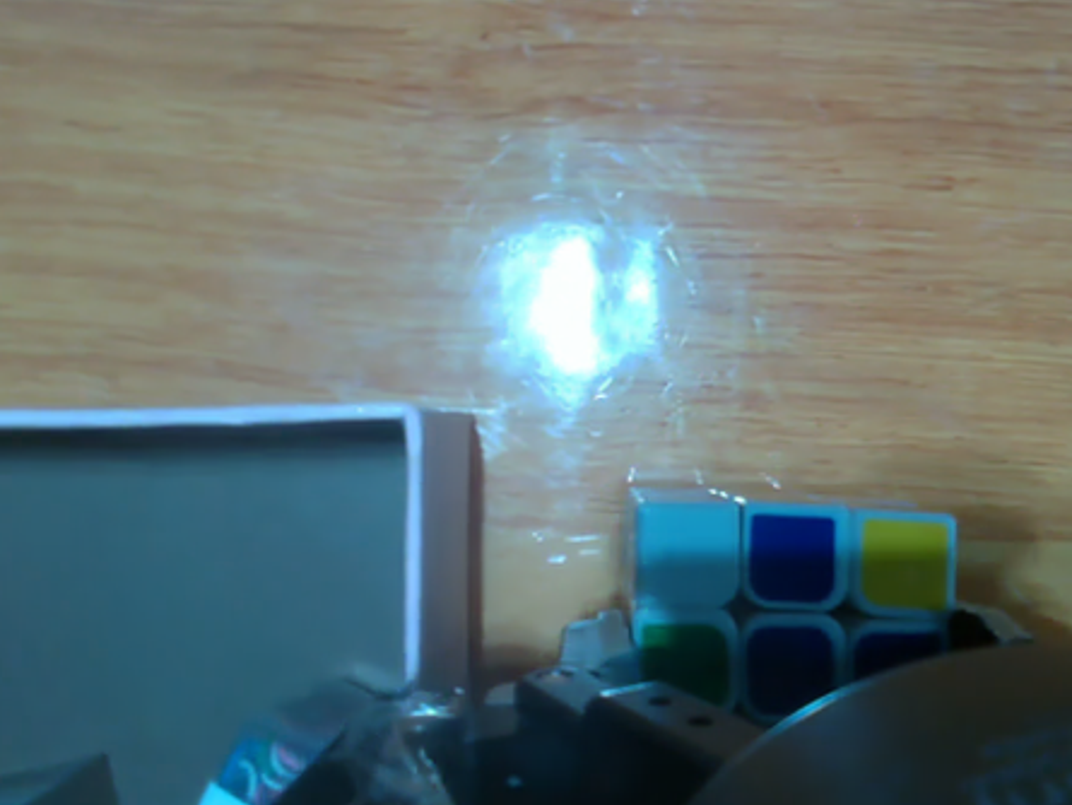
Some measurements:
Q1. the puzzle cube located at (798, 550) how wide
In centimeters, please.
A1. Just about 1.9 cm.

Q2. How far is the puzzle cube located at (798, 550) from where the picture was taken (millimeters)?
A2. Depth: 189 mm.

